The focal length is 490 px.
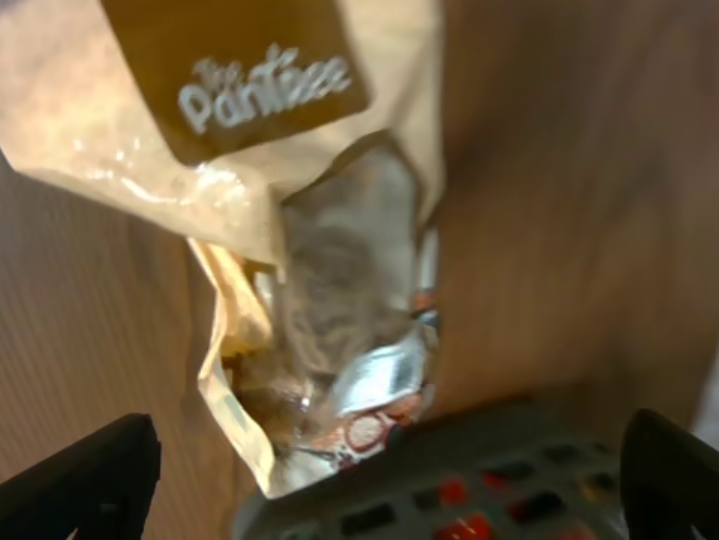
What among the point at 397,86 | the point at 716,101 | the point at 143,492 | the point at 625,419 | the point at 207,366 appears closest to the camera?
the point at 143,492

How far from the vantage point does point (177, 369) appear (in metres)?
0.218

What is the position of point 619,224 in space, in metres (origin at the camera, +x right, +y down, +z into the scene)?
(0.140, -0.025, 0.261)

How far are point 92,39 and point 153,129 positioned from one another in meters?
0.029

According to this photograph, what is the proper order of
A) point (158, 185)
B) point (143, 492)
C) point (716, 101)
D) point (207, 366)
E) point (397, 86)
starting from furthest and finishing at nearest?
1. point (716, 101)
2. point (207, 366)
3. point (397, 86)
4. point (158, 185)
5. point (143, 492)

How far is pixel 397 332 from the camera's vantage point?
217 mm

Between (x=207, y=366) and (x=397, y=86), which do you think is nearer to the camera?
(x=397, y=86)

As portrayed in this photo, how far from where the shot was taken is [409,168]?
0.202 metres

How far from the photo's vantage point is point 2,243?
0.571ft

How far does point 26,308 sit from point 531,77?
0.226m

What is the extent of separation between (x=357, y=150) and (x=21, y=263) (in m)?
0.131

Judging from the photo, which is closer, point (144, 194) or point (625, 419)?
point (144, 194)

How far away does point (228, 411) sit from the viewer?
184 mm

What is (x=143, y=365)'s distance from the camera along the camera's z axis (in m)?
0.212

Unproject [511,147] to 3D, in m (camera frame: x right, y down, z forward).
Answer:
(0.069, -0.056, 0.221)

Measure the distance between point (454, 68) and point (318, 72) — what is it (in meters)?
0.072

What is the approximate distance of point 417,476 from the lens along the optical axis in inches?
9.66

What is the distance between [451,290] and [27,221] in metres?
0.183

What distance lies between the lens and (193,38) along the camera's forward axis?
0.137 m

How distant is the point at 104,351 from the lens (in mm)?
203

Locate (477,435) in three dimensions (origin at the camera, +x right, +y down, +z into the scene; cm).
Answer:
(6.5, 9.2, 27.0)

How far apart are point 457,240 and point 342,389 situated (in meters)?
0.089

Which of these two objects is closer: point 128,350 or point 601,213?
point 128,350
